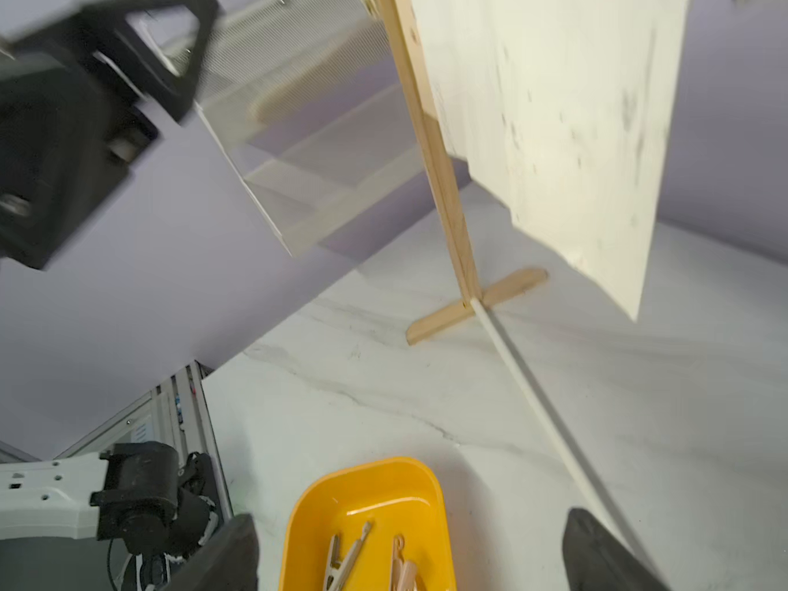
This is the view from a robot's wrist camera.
Query: how much do we shift the wrist sideways to center the fingers on the beige clothespin at 402,572
Result: 0.5 cm left.
Query: Along the gripper's pointing direction, how far is the fingertip plane from the beige clothespin at 402,572?
A) 16.5 cm B) 24.2 cm
Result: A
Query: How far away from the viewer does the yellow tray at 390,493 sit?
A) 43.5 cm B) 94.8 cm
Result: A
